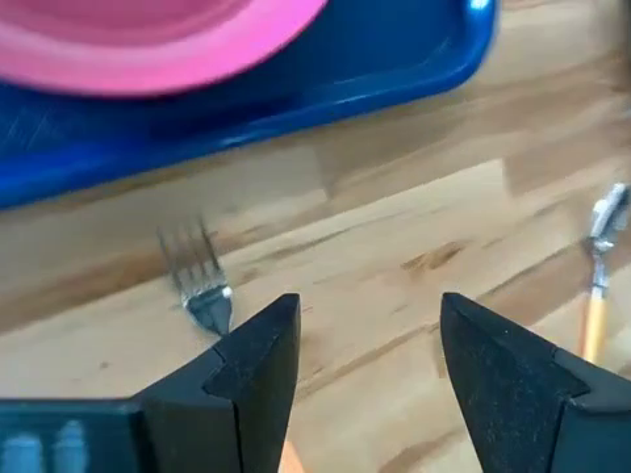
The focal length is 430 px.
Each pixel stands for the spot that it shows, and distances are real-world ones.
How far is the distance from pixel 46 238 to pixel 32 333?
0.043 meters

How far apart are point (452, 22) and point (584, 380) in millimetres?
281

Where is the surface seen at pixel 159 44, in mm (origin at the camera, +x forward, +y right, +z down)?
(199, -71, -89)

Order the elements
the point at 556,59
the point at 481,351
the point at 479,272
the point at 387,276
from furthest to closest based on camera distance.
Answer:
1. the point at 556,59
2. the point at 479,272
3. the point at 387,276
4. the point at 481,351

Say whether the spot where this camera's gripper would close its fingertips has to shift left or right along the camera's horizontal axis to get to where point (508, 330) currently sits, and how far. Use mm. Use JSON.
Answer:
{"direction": "right", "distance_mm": 22}

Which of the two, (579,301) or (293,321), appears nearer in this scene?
(293,321)

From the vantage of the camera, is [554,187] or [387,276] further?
[554,187]

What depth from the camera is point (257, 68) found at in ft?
0.760

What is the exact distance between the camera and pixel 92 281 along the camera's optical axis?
0.672ft

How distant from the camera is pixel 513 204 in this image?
0.312m

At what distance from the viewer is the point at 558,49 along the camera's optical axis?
0.327m

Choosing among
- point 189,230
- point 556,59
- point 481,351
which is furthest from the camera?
point 556,59

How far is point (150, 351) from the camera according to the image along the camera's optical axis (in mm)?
215

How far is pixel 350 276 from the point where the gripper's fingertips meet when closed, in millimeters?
150

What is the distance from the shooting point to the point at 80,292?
20.3cm

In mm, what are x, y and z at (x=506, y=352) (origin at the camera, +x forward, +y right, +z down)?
(72, 33, 20)

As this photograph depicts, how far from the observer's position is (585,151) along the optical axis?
344 mm

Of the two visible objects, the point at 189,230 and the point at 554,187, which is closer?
the point at 189,230

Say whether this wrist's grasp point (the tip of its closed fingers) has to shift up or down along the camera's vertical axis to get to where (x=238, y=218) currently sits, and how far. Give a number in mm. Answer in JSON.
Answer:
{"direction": "up", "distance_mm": 29}

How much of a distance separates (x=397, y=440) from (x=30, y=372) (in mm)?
212

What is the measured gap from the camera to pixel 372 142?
0.262 metres

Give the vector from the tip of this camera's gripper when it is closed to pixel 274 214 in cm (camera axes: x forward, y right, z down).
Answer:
(13.0, -3.8, -3.2)

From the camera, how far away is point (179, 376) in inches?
2.59

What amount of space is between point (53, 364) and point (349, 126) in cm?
19.6

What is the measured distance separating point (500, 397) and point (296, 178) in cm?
18.5

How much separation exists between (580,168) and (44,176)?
37.1 cm

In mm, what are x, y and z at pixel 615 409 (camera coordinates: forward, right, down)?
(49, 36, 21)
